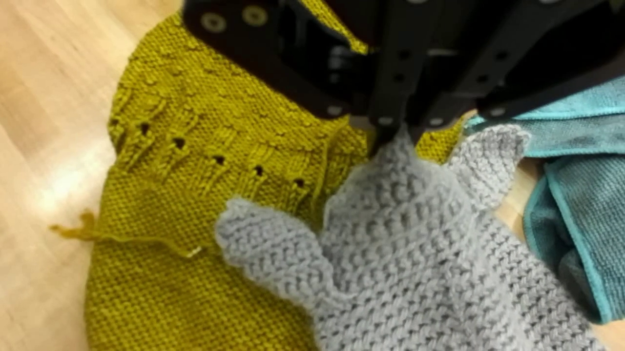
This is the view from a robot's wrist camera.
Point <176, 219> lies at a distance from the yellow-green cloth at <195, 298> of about 1.4 inches.
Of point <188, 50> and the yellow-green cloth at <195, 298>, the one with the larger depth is point <188, 50>.
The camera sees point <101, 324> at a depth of 5.7 inches.
